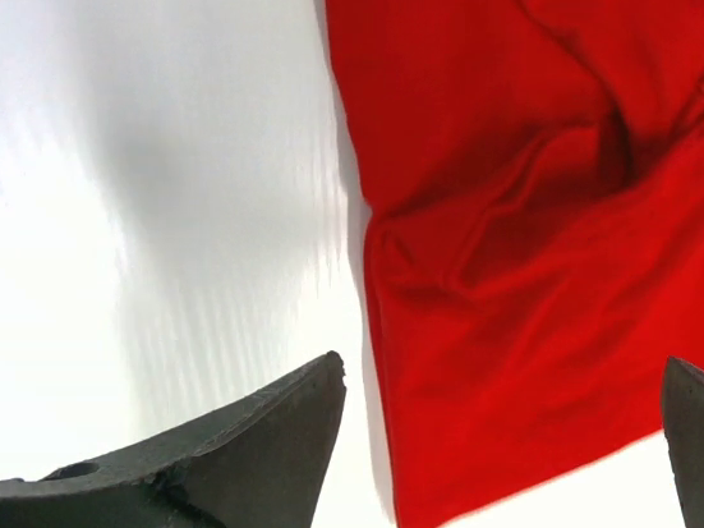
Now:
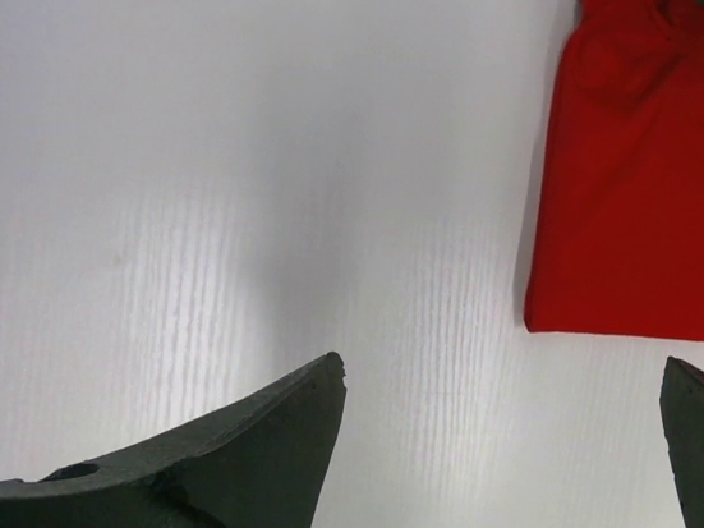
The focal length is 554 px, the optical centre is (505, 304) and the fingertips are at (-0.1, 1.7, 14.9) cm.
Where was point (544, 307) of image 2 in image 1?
[411, 506]
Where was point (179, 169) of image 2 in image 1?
out of view
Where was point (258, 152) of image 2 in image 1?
out of view
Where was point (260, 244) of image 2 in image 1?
out of view
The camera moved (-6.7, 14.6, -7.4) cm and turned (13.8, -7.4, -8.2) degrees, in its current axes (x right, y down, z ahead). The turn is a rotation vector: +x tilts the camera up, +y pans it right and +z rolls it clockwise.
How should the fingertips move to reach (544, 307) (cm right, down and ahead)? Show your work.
In image 1: (411, 506)
Lens distortion: small
With the camera's turn undone = (411, 506) rotated by (-13.8, 7.4, 8.2) degrees = (435, 656)
Parallax in y = 656 − 307 = 349 px
Pixels from centre = 656 − 304 = 352 px
Depth = (focal length × move down − pixels from centre × move ahead) / parallax = (554 × 14.6 − 352 × (-7.4)) / 349 = (8088.4 − (-2604.8)) / 349 = 10693.2 / 349 = 30.6 cm
Right of the camera = (x − centre x) × depth / focal length = (544 − 505) × 30.6 / 554 = 2.2 cm
Down from the camera = (y − centre y) × depth / focal length = (307 − 304) × 30.6 / 554 = 0.2 cm
From the fingertips = (right, down, depth) − fingertips = (2.2, 0.2, 30.6) − (-0.1, 1.7, 14.9) = (2.3, -1.5, 15.7) cm
Is that point where the fingertips would close? no
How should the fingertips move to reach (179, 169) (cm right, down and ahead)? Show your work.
In image 1: out of view, so can't triangulate
Depth ≈ 24.4 cm
Right of the camera ≈ -14.6 cm
Down from the camera ≈ -6.0 cm
From the fingertips = (right, down, depth) − fingertips = (-14.6, -6.0, 24.4) − (-0.1, 1.7, 14.9) = (-14.5, -7.7, 9.5) cm
Is that point where the fingertips would close? no
